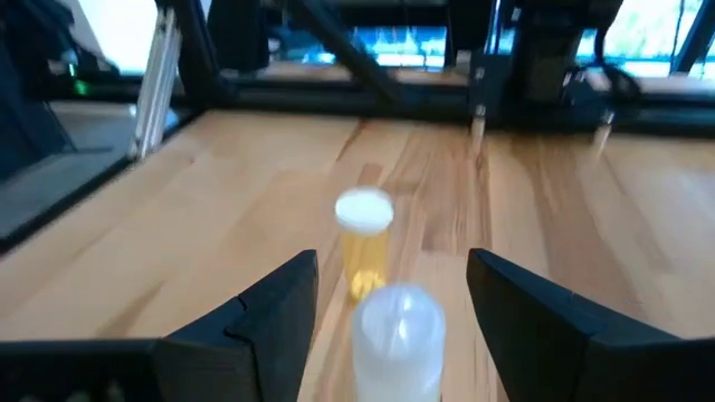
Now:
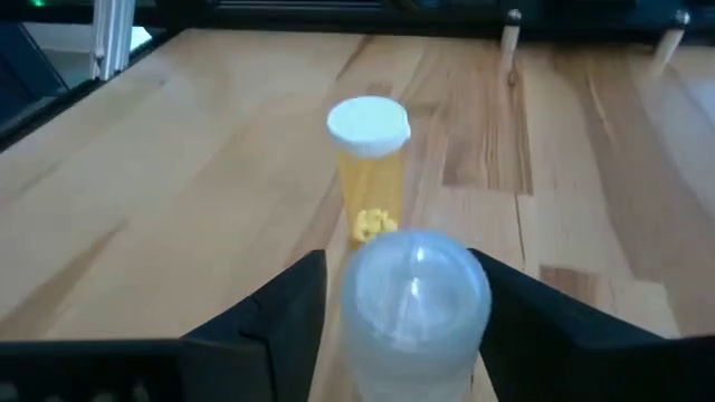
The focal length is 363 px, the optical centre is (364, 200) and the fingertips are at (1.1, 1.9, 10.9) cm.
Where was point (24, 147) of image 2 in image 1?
[76, 218]
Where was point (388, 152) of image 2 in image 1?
[376, 232]
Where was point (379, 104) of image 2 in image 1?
[370, 198]
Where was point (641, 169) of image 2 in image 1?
[577, 240]
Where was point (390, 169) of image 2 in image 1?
[377, 243]
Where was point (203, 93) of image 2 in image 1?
[226, 169]
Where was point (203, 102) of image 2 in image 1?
[226, 176]
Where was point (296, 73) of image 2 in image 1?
[303, 153]
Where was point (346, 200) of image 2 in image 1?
[345, 264]
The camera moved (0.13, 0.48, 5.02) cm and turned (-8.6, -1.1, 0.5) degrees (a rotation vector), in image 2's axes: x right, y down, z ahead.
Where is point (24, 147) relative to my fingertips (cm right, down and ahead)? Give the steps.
Same point in image 1: (76, 218)
Lens distortion: small
With the camera's turn undone = (76, 218) rotated by (8.6, 1.1, -0.5) degrees = (86, 166)
Disparity in x = 86 - 24 = 62 px
Pixels from centre = 86 - 364 = -278 px
Depth = (focal length × move right - pixels from centre × move ahead) / disparity = (363 × 0.13 - (-278) × 5.02) / 62 = (47.19 - (-1395.56)) / 62 = 1442.75 / 62 = 23.3 cm
Right of the camera ≈ -22.2 cm
Down from the camera ≈ -3.5 cm
From the fingertips = (right, down, depth) - fingertips = (-22.2, -3.5, 23.3) - (1.1, 1.9, 10.9) = (-23.3, -5.4, 12.4) cm
Between the fingers? no
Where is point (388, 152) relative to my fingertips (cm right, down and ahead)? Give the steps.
Same point in image 1: (376, 232)
Lens distortion: small
With the camera's turn undone = (376, 232) rotated by (8.6, 1.1, -0.5) degrees = (383, 177)
Disparity in y = 177 - 152 = 25 px
Pixels from centre = 177 - 200 = -23 px
Depth = (focal length × move down - pixels from centre × move ahead) / disparity = (363 × 0.48 - (-23) × 5.02) / 25 = (174.24 - (-115.46)) / 25 = 289.7 / 25 = 11.6 cm
Right of the camera = (x - centre x) × depth / focal length = (388 - 364) × 11.6 / 363 = 0.8 cm
Down from the camera = (y - centre y) × depth / focal length = (152 - 200) × 11.6 / 363 = -1.5 cm
From the fingertips = (right, down, depth) - fingertips = (0.8, -1.5, 11.6) - (1.1, 1.9, 10.9) = (-0.3, -3.4, 0.7) cm
Between the fingers? no
